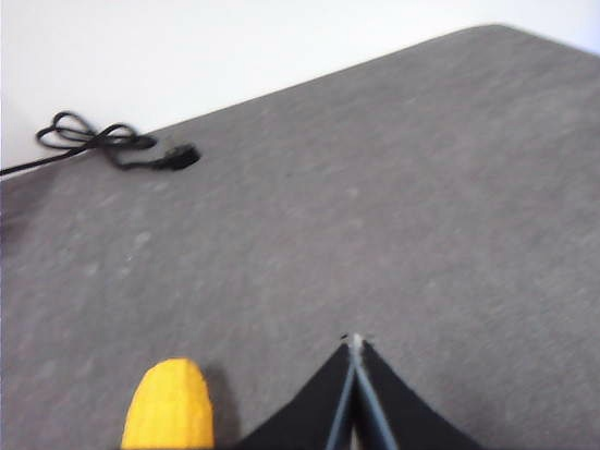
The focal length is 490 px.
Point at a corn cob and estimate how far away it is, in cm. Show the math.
Location: (167, 406)
Opposite edges: (130, 404), (212, 404)
Size in the image = 212 - 130 = 82 px
True size ≈ 4.0 cm
Distance from the camera = focal length · true size / size in the image = 490 · 4.0 / 82 = 23.9 cm
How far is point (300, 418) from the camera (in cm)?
8.8
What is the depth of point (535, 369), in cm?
25.3
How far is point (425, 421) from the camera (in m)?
0.089
